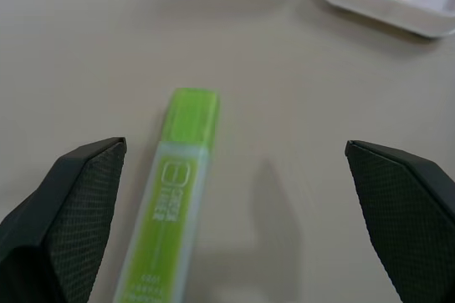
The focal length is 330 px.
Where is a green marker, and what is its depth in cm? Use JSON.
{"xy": [149, 296], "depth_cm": 12.5}
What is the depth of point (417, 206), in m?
0.069
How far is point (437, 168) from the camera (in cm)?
7.3
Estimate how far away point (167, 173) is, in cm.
15.1
